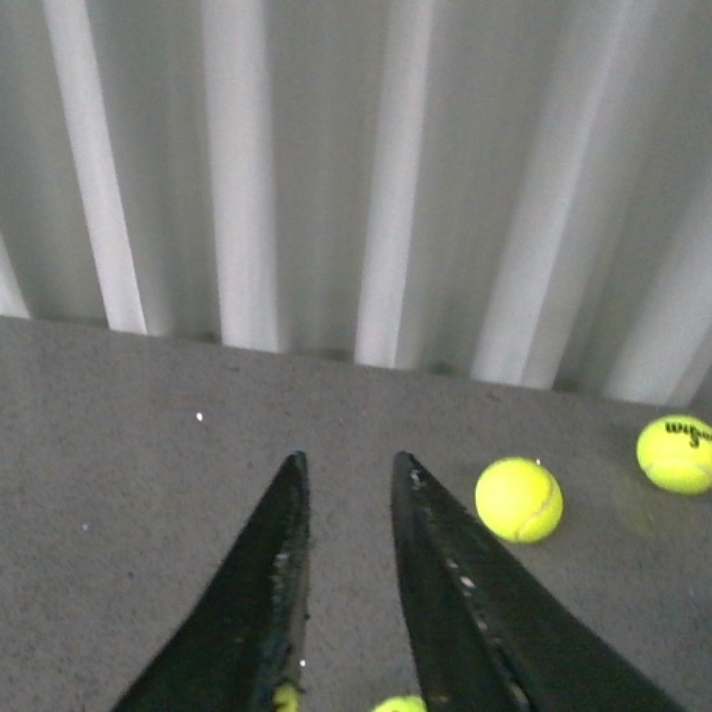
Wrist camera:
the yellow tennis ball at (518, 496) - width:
6.6 centimetres.
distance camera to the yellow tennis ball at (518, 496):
49.1 centimetres.
